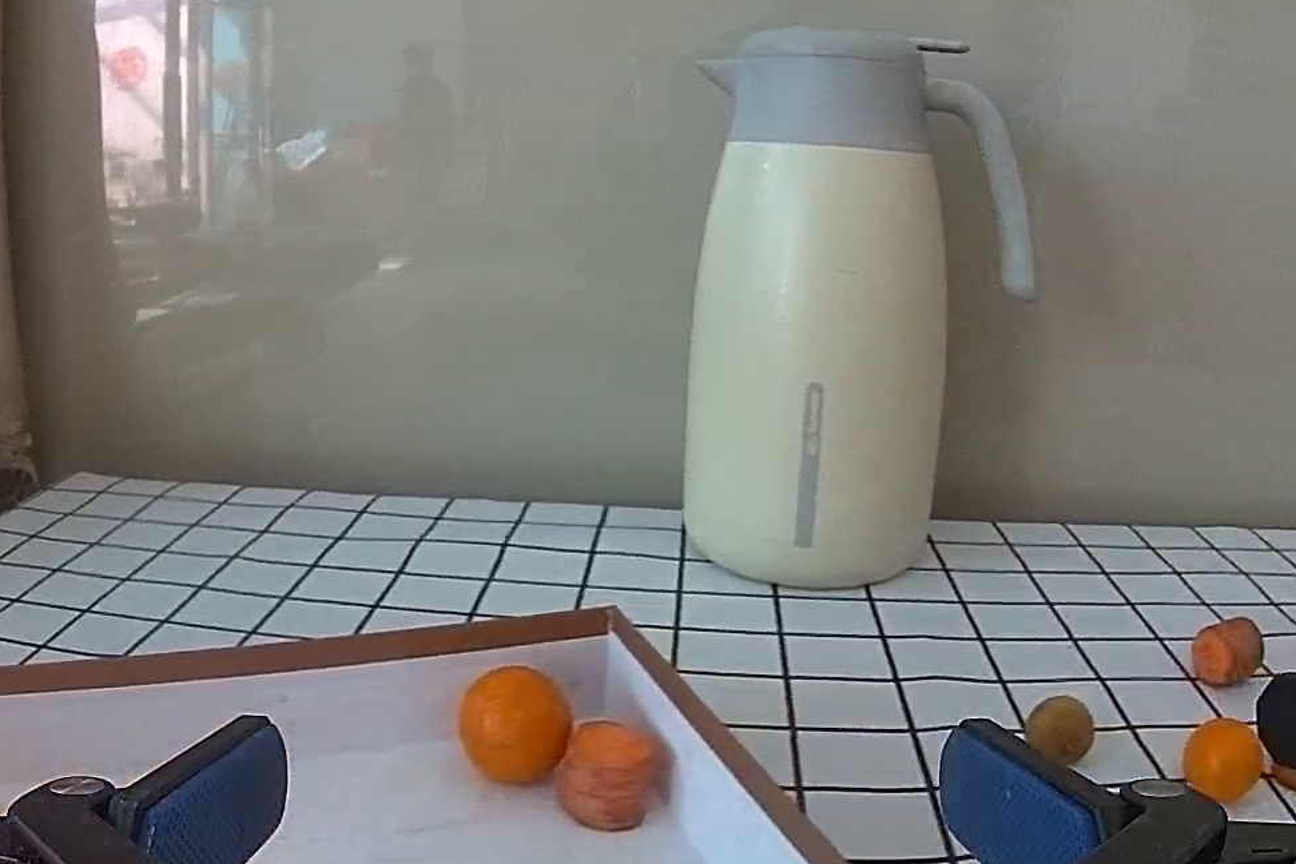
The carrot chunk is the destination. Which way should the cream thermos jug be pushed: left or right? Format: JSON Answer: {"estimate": "left"}
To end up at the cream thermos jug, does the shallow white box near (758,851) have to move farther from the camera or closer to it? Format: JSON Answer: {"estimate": "farther"}
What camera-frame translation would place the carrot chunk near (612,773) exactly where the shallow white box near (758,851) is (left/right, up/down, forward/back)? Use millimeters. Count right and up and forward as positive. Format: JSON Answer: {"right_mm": 40, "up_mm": -11, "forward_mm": -42}
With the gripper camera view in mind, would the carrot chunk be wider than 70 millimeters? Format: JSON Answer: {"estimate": false}
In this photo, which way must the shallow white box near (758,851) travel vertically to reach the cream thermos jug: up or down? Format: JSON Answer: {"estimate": "up"}
